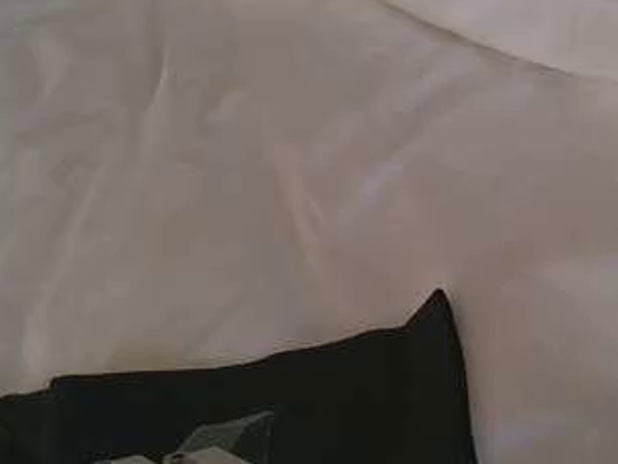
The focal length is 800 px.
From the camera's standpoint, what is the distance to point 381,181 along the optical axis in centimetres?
33.1

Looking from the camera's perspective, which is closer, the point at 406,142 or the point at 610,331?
the point at 610,331

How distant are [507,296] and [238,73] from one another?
0.234 meters

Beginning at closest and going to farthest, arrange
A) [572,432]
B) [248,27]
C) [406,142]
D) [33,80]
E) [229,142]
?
[572,432] → [406,142] → [229,142] → [248,27] → [33,80]

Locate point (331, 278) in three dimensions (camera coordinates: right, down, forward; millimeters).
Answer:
(9, 18, 304)

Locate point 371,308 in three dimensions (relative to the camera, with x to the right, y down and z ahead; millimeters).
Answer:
(23, 28, 286)

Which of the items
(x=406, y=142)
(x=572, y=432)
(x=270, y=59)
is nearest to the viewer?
(x=572, y=432)

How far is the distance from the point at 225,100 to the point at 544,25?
167 mm

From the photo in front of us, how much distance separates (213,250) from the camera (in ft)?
1.117

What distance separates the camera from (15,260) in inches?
16.54

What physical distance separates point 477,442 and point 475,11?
0.717ft

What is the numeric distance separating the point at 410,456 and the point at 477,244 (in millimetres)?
85

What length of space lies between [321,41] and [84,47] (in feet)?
0.788

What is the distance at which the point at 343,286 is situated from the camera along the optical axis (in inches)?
11.79

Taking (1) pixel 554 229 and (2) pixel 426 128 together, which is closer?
(1) pixel 554 229

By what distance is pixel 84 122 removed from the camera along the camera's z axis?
0.509 metres

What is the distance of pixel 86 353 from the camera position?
0.336 metres

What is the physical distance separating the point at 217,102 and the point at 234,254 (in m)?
0.113

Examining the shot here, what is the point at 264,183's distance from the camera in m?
0.358

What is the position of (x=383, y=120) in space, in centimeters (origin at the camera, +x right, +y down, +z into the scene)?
(3.5, -5.1, 36.4)

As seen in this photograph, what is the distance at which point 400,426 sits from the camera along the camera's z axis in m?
0.246

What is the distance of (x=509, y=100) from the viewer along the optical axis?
338 mm

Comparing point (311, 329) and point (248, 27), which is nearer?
point (311, 329)
